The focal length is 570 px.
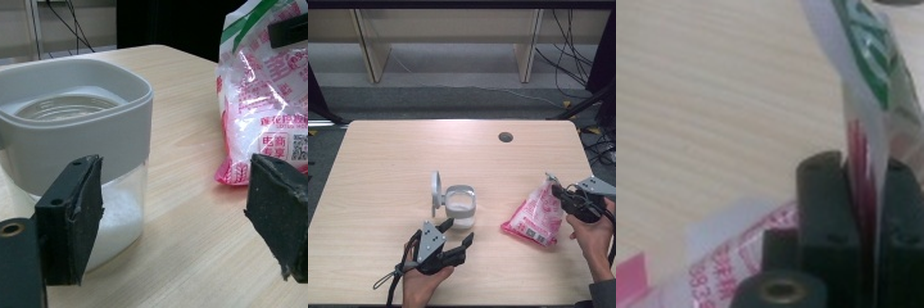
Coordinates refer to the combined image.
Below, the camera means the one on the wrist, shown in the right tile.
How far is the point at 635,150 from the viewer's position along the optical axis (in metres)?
0.27

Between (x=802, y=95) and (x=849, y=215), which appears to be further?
(x=802, y=95)

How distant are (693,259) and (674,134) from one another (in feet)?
0.25

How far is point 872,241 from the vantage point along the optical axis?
0.08 m

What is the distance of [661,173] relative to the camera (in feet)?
0.86

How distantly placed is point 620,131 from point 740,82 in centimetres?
6.8

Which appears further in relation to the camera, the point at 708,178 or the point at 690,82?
the point at 690,82

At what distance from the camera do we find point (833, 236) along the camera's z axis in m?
0.08

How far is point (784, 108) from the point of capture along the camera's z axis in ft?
0.95

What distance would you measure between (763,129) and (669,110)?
0.05 metres

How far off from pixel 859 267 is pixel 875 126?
0.02 metres

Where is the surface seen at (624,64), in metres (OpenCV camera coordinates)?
(-0.081, -0.051, 0.324)

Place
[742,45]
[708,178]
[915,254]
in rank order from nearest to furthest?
1. [915,254]
2. [708,178]
3. [742,45]

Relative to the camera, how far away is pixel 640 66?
322mm

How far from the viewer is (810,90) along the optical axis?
0.983ft

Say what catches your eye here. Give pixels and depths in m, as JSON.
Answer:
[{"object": "bag", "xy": [870, 92], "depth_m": 0.088}]

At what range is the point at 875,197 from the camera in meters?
0.09

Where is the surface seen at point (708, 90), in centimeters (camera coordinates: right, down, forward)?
(-3.2, -3.4, 30.4)
